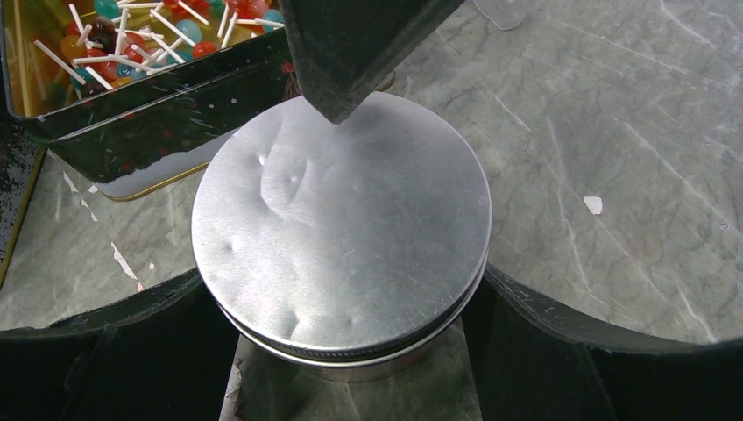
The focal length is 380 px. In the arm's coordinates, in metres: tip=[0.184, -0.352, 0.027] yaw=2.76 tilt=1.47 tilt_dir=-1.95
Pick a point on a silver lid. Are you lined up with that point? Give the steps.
Silver lid: pixel (342, 219)
Going straight down, the gripper lands at: (355, 257)
Error right in the image ≈ -0.001 m
Error up in the image ≈ -0.014 m, ignoring height (the point only appears above the landing spot because of the viewpoint)
Image right, in the arm's axes = (cos(yaw), sin(yaw)) = (cos(2.76), sin(2.76)) = (-0.928, 0.372)
Image up, in the arm's axes = (-sin(yaw), cos(yaw)) = (-0.372, -0.928)
Move = error right · image right + error up · image up = -0.001 · (-0.928, 0.372) + (-0.014) · (-0.372, -0.928) = (0.006, 0.013) m
New position = tip + move = (0.184, -0.352) + (0.006, 0.013) = (0.190, -0.339) m
Length of the move = √(0.006² + 0.013²) = 0.014 m
Lined up (within 0.02 m)? 0.014 < 0.02, so yes
